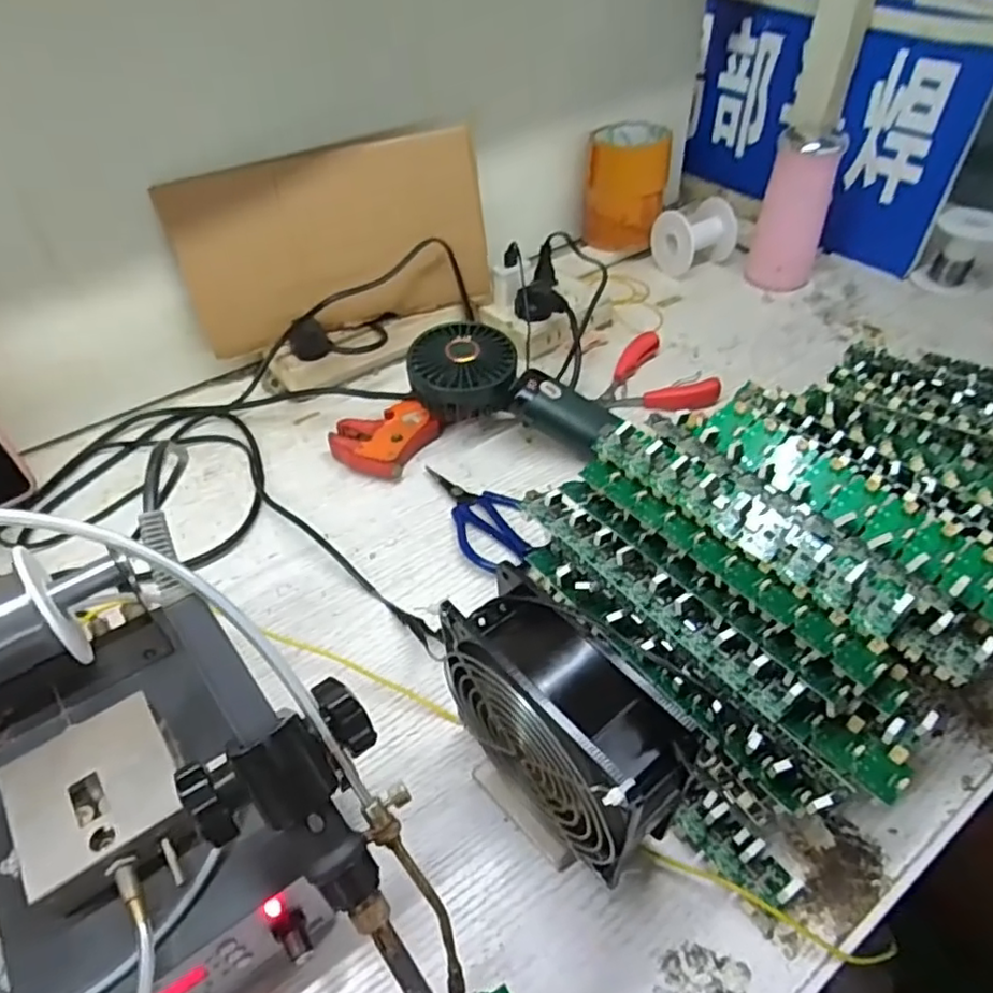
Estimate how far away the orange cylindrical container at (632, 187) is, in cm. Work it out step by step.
Edges: (633, 121), (620, 254)
Physical span ~ 14.6 cm
Span in the image = sqrt((633 - 620)**2 + (254 - 121)**2) = 134 px
Focal length ~ 680 px
Distance from the camera = focal length * physical span / span in the image = 680 * 14.6 / 134 = 74.1 cm
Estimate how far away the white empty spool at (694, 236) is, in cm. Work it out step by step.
Edges: (651, 253), (738, 220)
Physical span ~ 10.0 cm
Span in the image = sqrt((738 - 651)**2 + (253 - 220)**2) = 93 px
Distance from the camera = focal length * physical span / span in the image = 680 * 10.0 / 93 = 73.1 cm
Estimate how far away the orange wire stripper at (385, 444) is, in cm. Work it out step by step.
Edges: (416, 400), (349, 469)
Physical span ~ 8.0 cm
Span in the image = sqrt((416 - 349)**2 + (469 - 400)**2) = 96 px
Distance from the camera = focal length * physical span / span in the image = 680 * 8.0 / 96 = 56.7 cm
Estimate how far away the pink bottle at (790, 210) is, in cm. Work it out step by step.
Edges: (816, 131), (772, 292)
Physical span ~ 16.7 cm
Span in the image = sqrt((816 - 772)**2 + (292 - 131)**2) = 167 px
Distance from the camera = focal length * physical span / span in the image = 680 * 16.7 / 167 = 68.0 cm
